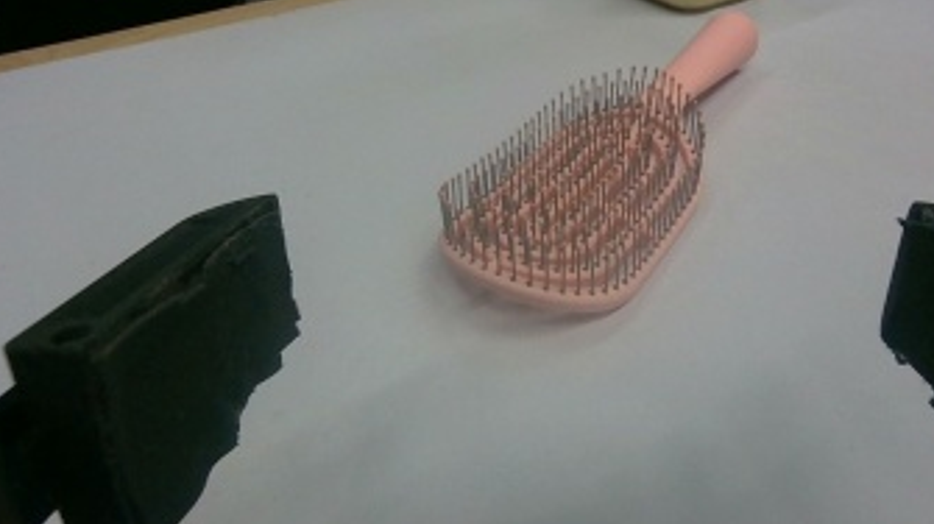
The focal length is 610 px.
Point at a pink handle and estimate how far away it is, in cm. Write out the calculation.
Location: (723, 43)
Edge pixels: (698, 36), (733, 71)
Span in pixels = √((733 − 698)² + (71 − 36)²) = 49 px
Physical span ≈ 2.5 cm
Distance = focal length × physical span ÷ span in pixels = 610 × 2.5 ÷ 49 = 31.1 cm
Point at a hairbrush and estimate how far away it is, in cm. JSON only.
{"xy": [567, 207], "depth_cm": 21.9}
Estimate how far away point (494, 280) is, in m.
0.194
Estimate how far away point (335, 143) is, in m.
0.282
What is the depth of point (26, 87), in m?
0.337
